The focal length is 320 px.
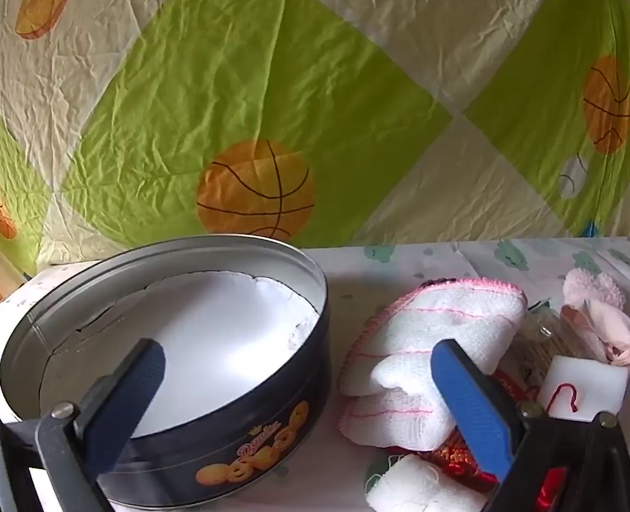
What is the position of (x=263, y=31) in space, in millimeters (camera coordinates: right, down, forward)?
(-51, -241, 278)

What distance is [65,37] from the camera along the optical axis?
0.26 m

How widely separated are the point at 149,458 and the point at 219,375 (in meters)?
0.12

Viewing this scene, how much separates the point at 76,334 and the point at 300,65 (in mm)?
371

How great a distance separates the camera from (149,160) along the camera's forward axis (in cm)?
34.3

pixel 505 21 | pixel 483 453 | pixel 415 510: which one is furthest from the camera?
pixel 505 21

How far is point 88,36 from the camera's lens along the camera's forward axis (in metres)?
0.26

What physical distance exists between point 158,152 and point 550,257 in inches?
20.61

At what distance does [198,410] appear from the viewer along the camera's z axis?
0.630 feet

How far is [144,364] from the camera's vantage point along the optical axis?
90mm

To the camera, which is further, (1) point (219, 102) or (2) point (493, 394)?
(1) point (219, 102)

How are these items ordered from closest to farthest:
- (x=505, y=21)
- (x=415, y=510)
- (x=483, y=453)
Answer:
(x=483, y=453) → (x=415, y=510) → (x=505, y=21)

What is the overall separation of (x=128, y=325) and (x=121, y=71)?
0.30 metres

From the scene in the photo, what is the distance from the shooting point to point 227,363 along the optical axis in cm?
23.8

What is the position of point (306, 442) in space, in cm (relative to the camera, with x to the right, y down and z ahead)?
(-0.4, 11.6, 17.5)

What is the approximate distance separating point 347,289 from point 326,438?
0.18 m

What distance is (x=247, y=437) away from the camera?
136 millimetres

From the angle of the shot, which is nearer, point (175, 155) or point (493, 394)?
point (493, 394)

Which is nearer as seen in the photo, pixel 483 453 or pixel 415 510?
pixel 483 453

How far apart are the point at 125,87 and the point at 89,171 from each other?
13.0cm

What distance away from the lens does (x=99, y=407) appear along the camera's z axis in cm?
6.4

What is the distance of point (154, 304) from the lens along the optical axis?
1.042 ft

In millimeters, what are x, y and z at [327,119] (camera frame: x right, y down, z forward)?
(15, -148, 325)
